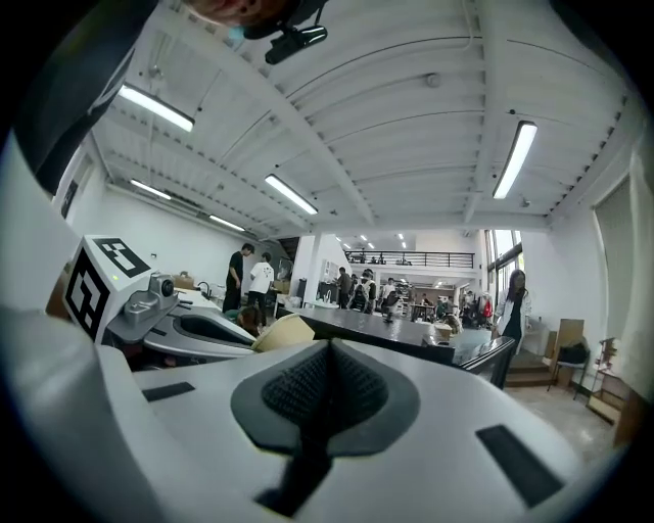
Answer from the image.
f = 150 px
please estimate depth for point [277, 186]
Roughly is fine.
2.4 m, roughly.
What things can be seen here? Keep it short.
In view are a gripper, a device with black and white markers, a pale yellowish container, a long dark table, several people, ceiling lights, a railed upper level, some cardboard boxes and a chair.
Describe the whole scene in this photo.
A fisheye view looks out over the pale body of a gripper into a large white room with a high beamed ceiling and long strip lights. Several people stand around in the background near a long dark table, and there is a railed upper level at the far end. On the left is a device with black and white square markers on it.
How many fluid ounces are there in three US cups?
Three US cups is 24 US fluid ounces.
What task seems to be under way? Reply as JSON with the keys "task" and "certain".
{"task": "unclear; grippers are near a table with a container, but nothing is plainly being handled", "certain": false}
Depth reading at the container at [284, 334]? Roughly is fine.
Depth: 0.2 m.
